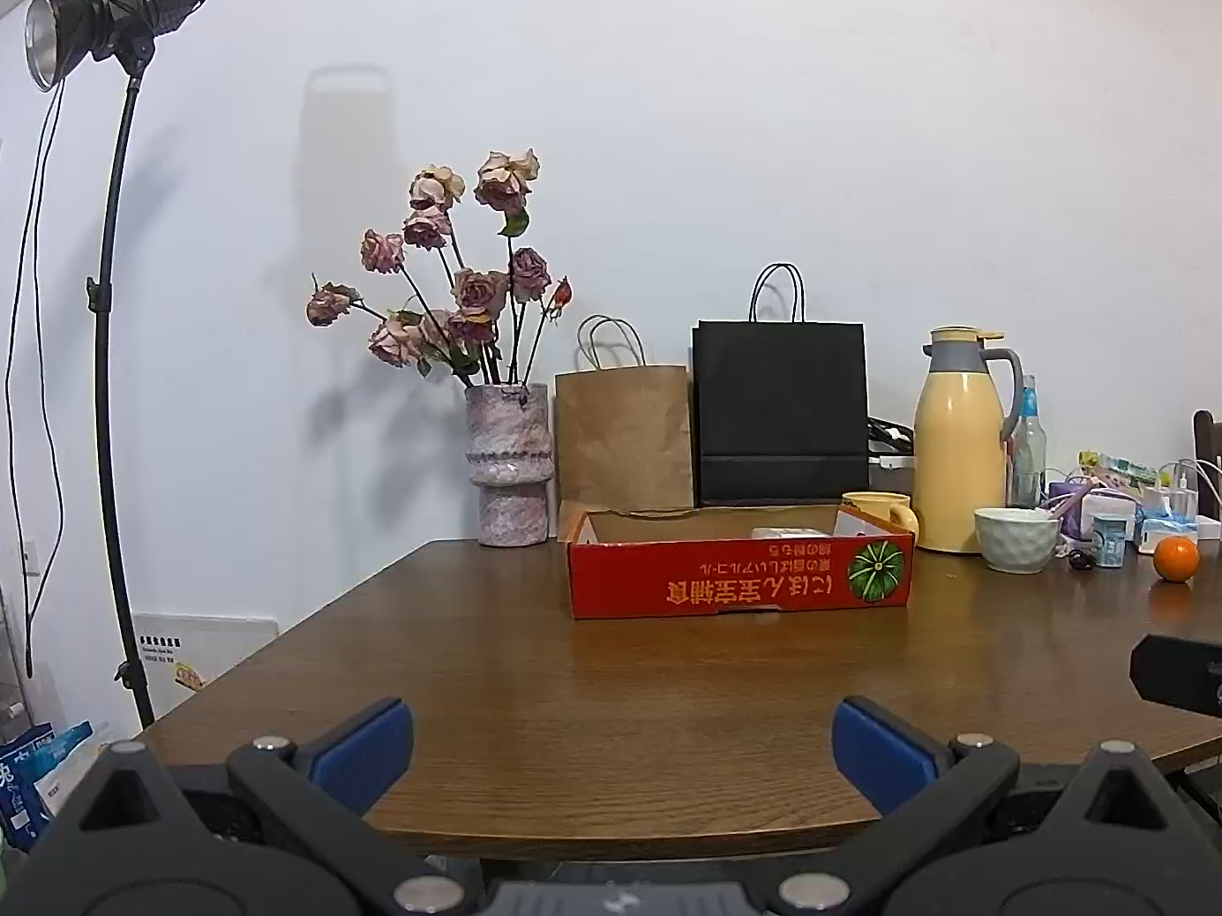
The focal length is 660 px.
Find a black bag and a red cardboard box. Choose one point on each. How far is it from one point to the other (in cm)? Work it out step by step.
Black bag: pixel (777, 391), depth ≈ 91.4 cm
Red cardboard box: pixel (699, 562), depth ≈ 58.1 cm
Difference in the image plane ≈ 27.9 cm
Depth difference = 91.4 - 58.1 = 33.3 cm
Total distance = √(difference in the image plane² + depth difference²) = √(27.9² + 33.3²) = 43.4 cm
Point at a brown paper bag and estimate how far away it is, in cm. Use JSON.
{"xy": [620, 419], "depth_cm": 97.7}
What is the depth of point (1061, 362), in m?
0.981
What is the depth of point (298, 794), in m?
0.076
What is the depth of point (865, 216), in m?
0.960
